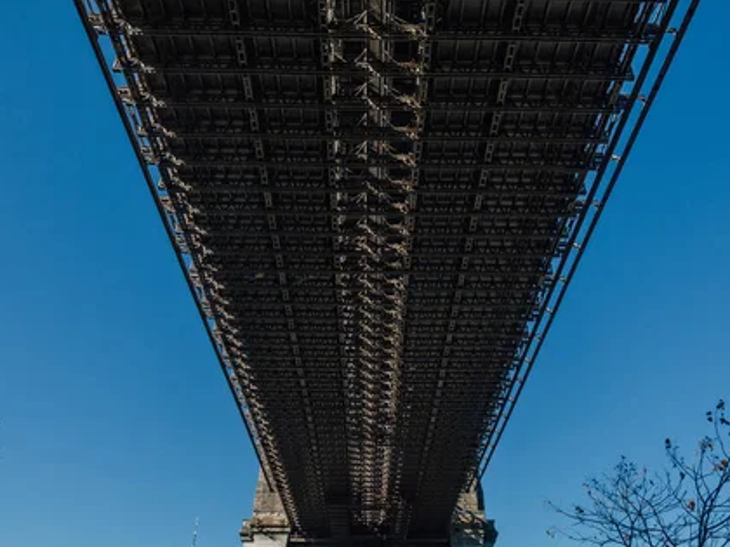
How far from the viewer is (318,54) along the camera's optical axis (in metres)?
21.8

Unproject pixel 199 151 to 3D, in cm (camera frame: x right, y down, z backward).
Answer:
(-580, -425, -2610)

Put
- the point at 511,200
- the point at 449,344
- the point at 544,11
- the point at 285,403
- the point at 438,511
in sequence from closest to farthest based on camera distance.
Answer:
1. the point at 544,11
2. the point at 511,200
3. the point at 449,344
4. the point at 285,403
5. the point at 438,511

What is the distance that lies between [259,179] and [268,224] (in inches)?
103

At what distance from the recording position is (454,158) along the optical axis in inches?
1030

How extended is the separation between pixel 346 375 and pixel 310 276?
35.7 ft

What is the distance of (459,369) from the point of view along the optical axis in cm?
4065

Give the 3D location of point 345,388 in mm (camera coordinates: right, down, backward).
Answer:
(-1153, 6636, -43073)

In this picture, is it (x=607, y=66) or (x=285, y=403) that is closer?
(x=607, y=66)

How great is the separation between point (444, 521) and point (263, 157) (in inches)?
1901

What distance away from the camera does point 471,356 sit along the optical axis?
3957 centimetres

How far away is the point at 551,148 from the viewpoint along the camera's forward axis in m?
25.9

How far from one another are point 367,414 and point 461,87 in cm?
2803

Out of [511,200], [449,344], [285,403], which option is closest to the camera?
[511,200]

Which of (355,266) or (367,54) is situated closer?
(367,54)

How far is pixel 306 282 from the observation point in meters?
33.3

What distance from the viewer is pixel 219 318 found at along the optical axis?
35699 millimetres

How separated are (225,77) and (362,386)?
24.3 m

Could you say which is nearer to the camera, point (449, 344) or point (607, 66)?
point (607, 66)

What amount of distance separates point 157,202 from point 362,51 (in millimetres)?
9909

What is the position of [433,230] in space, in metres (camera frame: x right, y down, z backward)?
(2.77, -1.75, -29.88)

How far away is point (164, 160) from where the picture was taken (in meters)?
25.8

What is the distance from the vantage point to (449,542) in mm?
65184
